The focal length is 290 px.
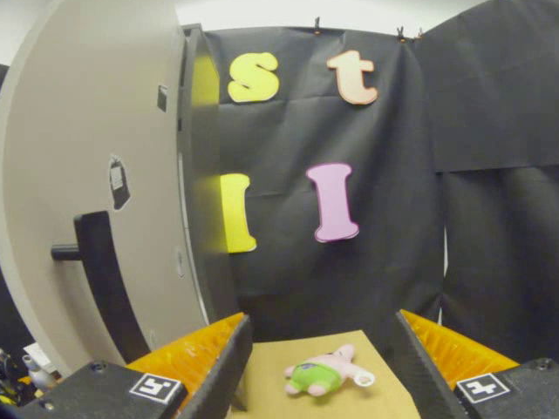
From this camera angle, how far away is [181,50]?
42.0 cm

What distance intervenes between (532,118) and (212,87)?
945 millimetres

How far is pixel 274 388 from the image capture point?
66.0cm

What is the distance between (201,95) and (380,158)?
2.710ft

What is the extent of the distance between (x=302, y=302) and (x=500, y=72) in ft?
4.11

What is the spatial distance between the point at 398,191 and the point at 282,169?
19.41 inches

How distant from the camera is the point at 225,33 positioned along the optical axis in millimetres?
1082

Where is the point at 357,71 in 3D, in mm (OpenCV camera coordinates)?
(335, -726, 1115)

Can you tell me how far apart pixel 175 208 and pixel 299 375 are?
558 mm

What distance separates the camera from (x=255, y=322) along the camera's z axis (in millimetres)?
1068

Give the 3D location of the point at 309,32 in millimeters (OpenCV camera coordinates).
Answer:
(109, -993, 1126)

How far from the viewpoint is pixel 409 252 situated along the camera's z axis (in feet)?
3.54

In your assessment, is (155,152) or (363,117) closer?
(155,152)

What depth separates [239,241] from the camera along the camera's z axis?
3.538 ft

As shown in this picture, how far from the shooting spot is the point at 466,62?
2.528 ft

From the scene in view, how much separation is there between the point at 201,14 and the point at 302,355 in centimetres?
179.2

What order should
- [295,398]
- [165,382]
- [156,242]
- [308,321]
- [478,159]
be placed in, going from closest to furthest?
[165,382] < [156,242] < [295,398] < [478,159] < [308,321]

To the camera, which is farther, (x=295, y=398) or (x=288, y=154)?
(x=288, y=154)

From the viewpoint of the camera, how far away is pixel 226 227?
1082mm

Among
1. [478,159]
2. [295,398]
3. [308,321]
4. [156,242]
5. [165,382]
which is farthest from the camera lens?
[308,321]

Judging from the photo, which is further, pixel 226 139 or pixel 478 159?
pixel 226 139

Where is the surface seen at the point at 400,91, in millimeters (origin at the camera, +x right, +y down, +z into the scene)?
(544, -633, 1107)

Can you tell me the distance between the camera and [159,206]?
35.9cm
